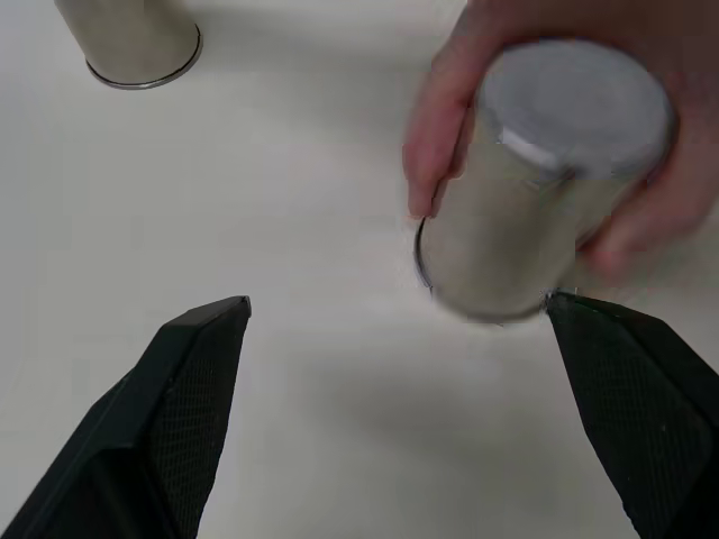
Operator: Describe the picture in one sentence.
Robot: A hand holds a metallic cylindrical object over a pale surface between two gripper jaws, with another similar object at the top left.
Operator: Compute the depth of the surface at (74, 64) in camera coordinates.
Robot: 235 millimeters
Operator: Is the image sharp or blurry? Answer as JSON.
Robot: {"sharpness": "blurry"}
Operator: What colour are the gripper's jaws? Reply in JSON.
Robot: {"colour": "black"}
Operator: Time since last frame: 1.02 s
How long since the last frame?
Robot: It has been 1.02 s since the last frame.
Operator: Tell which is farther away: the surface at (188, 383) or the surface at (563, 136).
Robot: The surface at (563, 136)
